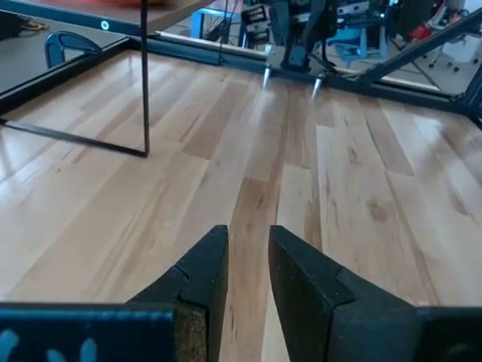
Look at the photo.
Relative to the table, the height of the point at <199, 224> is 0.0cm.
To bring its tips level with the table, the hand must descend 13.7cm.
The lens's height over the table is 21.6cm.
